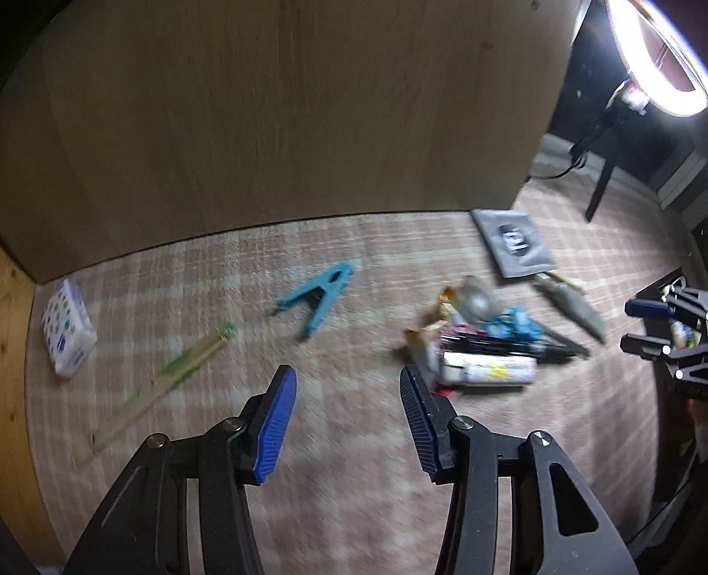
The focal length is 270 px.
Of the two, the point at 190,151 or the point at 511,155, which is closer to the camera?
the point at 190,151

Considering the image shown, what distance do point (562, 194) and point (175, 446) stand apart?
0.493 meters

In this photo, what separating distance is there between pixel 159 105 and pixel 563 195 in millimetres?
486

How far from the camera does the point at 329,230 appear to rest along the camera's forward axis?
224mm

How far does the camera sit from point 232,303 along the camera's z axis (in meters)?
0.195

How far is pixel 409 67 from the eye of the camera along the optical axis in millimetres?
123

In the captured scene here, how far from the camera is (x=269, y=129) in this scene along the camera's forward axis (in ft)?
0.478

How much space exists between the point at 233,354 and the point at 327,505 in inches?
5.06

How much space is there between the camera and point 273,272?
0.207 metres

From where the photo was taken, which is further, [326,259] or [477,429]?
[326,259]

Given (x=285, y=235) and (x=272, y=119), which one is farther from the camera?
(x=285, y=235)

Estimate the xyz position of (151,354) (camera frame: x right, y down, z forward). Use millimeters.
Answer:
(-163, 47, 174)

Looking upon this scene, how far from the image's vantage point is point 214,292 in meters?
0.198

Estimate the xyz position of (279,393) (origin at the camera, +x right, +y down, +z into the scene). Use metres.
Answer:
(-0.028, 0.037, 0.098)

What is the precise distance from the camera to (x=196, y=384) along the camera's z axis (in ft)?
0.557

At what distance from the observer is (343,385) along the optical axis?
7.07 inches

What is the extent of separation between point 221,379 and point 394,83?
0.234m
